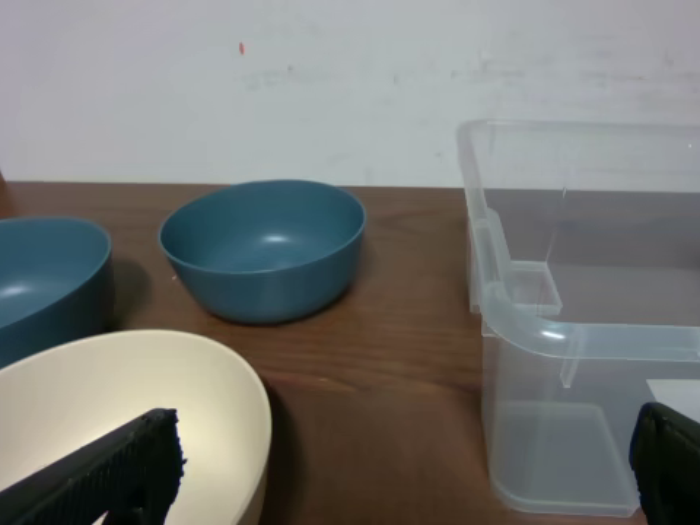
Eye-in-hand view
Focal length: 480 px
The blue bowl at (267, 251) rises 6.3cm from the table.
